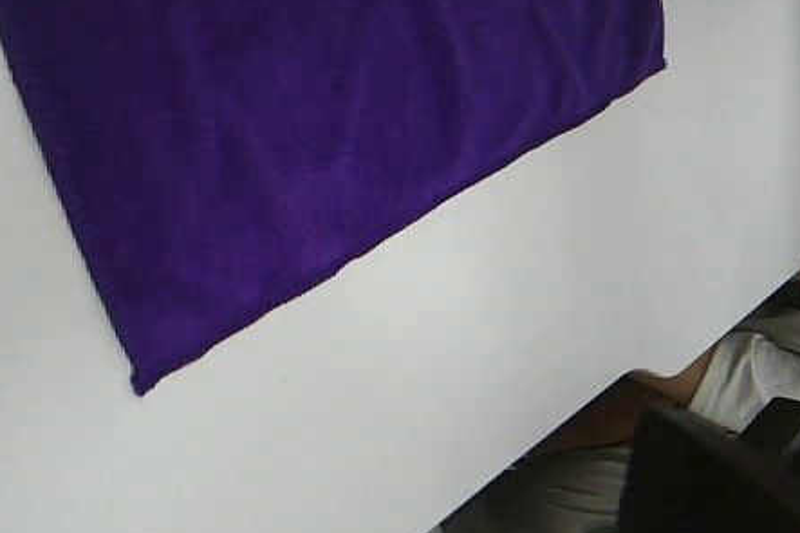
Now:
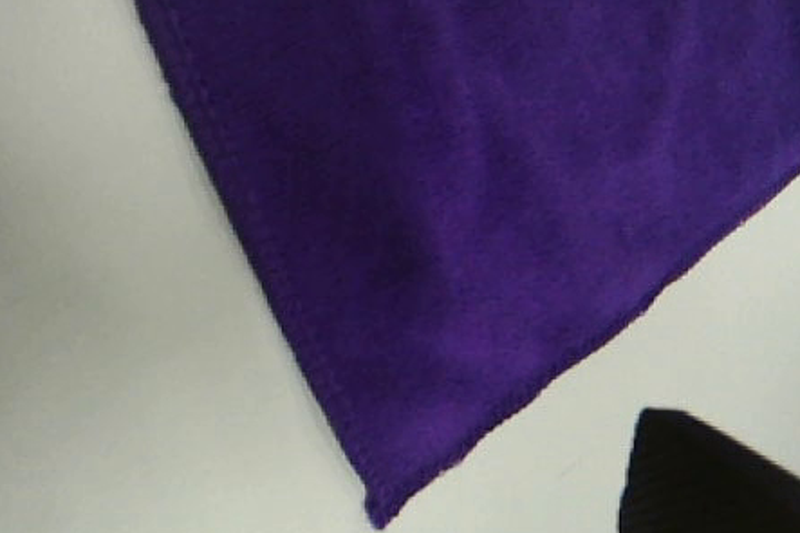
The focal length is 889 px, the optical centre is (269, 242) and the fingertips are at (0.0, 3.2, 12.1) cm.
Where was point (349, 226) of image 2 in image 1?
[125, 179]
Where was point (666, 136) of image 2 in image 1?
[347, 157]
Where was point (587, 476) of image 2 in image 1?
[298, 385]
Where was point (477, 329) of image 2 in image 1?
[213, 265]
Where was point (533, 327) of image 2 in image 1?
[253, 271]
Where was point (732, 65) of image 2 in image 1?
[393, 117]
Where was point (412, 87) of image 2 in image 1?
[171, 97]
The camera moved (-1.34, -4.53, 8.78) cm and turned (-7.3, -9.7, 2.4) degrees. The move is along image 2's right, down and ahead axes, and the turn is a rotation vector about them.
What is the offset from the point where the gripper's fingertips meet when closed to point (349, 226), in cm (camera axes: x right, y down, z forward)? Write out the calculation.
Match in image 1: (125, 179)
Lens distortion: small
Corrected for the turn = (125, 179) rotated by (7.3, 9.7, -2.4) degrees = (271, 68)
Parallax in y = 68 - 226 = -158 px
Pixels from centre = 68 - 242 = -174 px
Depth = (focal length · move down - pixels from centre · move ahead) / parallax = (889 · (-4.53) - (-174) · 8.78) / (-158) = (-4027.17 - (-1527.72)) / (-158) = -2499.45 / (-158) = 15.8 cm
Right of the camera = (x - centre x) · depth / focal length = (349 - 269) · 15.8 / 889 = 1.4 cm
Down from the camera = (y - centre y) · depth / focal length = (226 - 242) · 15.8 / 889 = -0.3 cm
From the fingertips = (right, down, depth) - fingertips = (1.4, -0.3, 15.8) - (0.0, 3.2, 12.1) = (1.4, -3.5, 3.7) cm
Is that point where the fingertips would close? no
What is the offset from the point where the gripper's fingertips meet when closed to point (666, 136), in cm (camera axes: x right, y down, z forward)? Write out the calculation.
Match in image 1: (347, 157)
Lens distortion: small
Corrected for the turn = (347, 157) rotated by (7.3, 9.7, -2.4) degrees = (500, 29)
Parallax in x = 500 - 666 = -166 px
Pixels from centre = 500 - 269 = 231 px
Depth = (focal length · move right - pixels from centre · move ahead) / parallax = (889 · (-1.34) - 231 · 8.78) / (-166) = (-1191.26 - 2028.18) / (-166) = -3219.44 / (-166) = 19.4 cm
Right of the camera = (x - centre x) · depth / focal length = (666 - 269) · 19.4 / 889 = 8.7 cm
Down from the camera = (y - centre y) · depth / focal length = (136 - 242) · 19.4 / 889 = -2.3 cm
From the fingertips = (right, down, depth) - fingertips = (8.7, -2.3, 19.4) - (0.0, 3.2, 12.1) = (8.7, -5.5, 7.3) cm
Is that point where the fingertips would close? no
